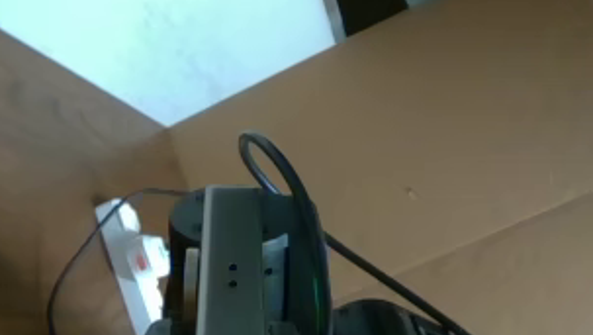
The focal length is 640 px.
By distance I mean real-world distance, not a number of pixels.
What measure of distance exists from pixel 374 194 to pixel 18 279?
655mm

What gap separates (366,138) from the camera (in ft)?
3.583

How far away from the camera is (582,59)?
1040 mm

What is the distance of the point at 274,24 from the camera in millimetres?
992

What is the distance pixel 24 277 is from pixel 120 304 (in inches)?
6.93

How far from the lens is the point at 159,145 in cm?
110.9

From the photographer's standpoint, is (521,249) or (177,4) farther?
(521,249)

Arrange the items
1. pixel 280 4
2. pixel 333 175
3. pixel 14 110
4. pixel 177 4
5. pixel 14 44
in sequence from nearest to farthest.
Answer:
1. pixel 14 110
2. pixel 14 44
3. pixel 177 4
4. pixel 280 4
5. pixel 333 175

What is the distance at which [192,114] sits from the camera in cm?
118.4

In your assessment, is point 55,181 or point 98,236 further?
point 98,236

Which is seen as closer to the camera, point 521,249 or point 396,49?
point 521,249

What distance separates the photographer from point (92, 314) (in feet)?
2.084

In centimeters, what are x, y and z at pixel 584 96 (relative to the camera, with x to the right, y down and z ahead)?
(44.8, -11.2, 103.1)

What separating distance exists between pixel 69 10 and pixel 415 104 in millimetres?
597

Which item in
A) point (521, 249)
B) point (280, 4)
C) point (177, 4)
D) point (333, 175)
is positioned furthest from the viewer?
point (333, 175)

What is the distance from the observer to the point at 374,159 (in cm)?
108.4

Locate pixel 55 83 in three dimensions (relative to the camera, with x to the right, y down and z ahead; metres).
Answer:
(-0.306, -0.107, 0.778)

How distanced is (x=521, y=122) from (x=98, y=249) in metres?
0.690

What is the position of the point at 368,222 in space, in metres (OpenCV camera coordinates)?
(0.116, 0.088, 1.069)

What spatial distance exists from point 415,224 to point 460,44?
0.311 meters

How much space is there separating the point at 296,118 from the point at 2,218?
651 millimetres

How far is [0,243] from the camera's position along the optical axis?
20.82 inches

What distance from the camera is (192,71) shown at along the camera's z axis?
1.020m
